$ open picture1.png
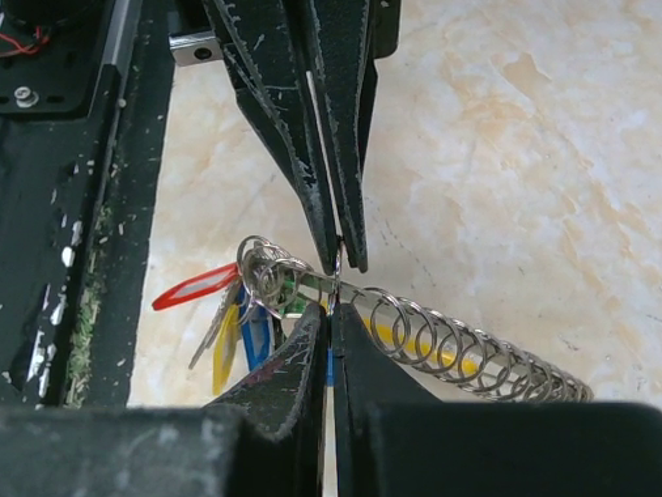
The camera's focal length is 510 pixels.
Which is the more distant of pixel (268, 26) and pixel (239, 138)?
Pixel (239, 138)
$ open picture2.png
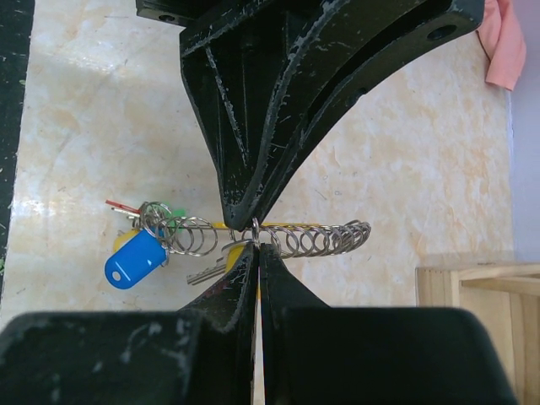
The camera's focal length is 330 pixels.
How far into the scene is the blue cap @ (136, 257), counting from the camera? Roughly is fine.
19 cm
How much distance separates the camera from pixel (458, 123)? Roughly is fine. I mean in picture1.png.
33 cm
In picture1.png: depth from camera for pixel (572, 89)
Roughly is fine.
34 cm
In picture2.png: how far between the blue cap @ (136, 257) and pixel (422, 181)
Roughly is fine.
41 cm
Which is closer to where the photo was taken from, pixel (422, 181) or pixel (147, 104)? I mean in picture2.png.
Pixel (147, 104)
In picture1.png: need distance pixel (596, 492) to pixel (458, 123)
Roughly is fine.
32 cm
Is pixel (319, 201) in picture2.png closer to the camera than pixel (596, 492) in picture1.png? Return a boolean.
False
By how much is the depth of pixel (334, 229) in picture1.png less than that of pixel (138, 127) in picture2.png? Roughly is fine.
15 cm
